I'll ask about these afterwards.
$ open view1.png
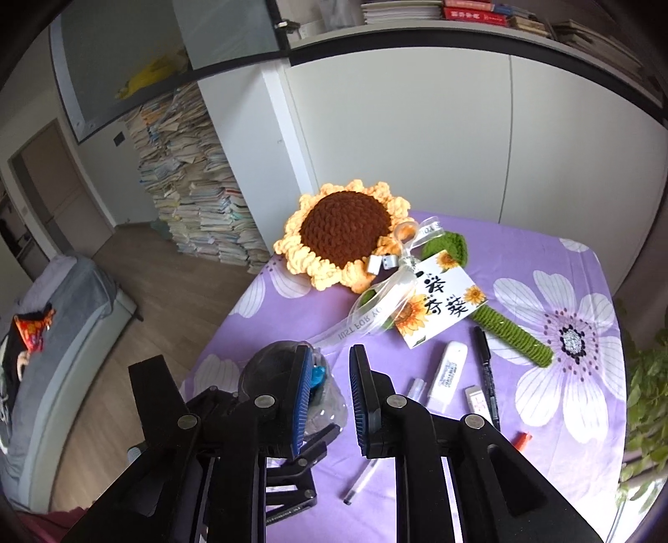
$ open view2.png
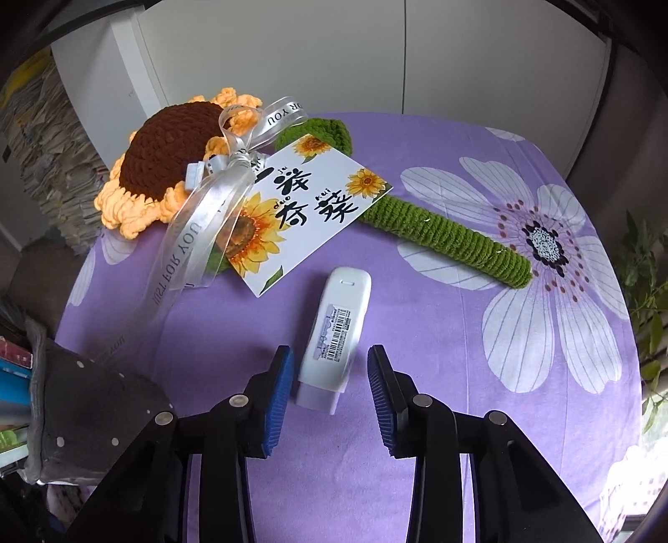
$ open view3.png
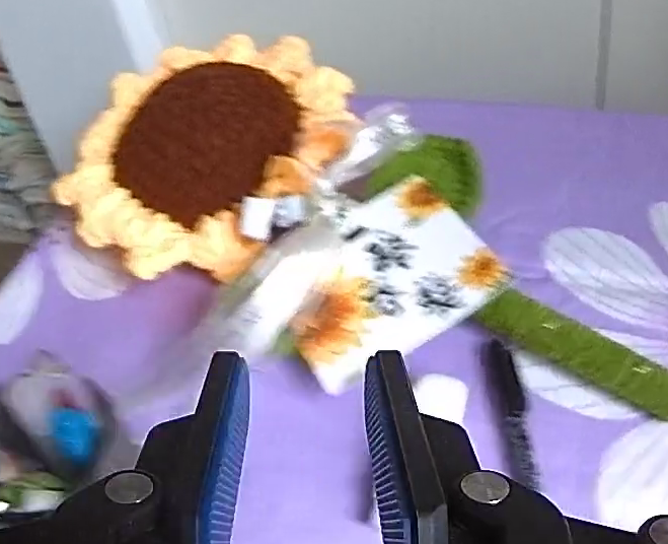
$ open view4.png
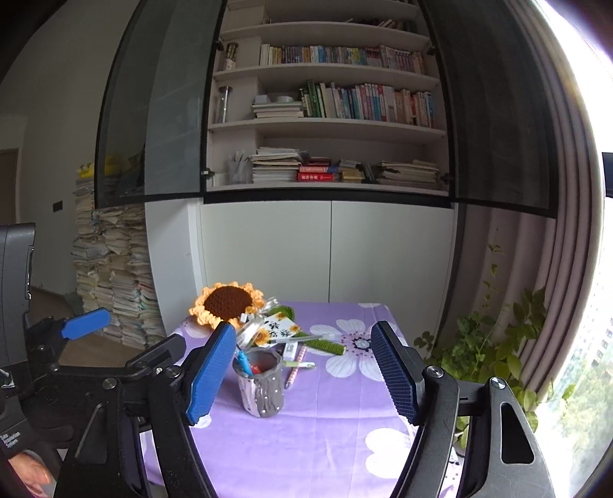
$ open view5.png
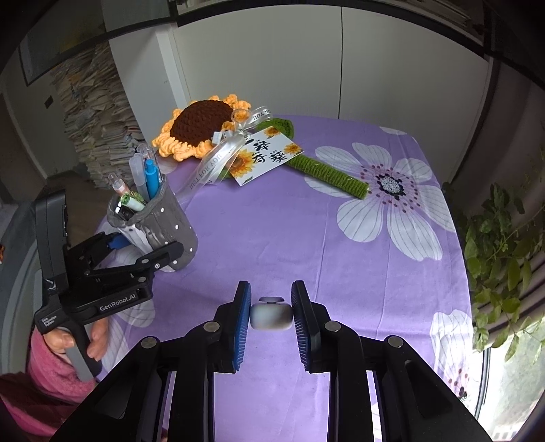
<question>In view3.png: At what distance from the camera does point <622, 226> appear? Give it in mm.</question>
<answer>357 millimetres</answer>
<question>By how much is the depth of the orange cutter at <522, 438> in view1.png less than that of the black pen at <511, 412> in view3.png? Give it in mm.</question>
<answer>119 millimetres</answer>
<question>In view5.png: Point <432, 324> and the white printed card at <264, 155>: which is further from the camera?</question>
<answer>the white printed card at <264, 155></answer>
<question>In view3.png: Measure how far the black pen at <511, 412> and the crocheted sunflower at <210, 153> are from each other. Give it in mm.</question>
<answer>224 millimetres</answer>
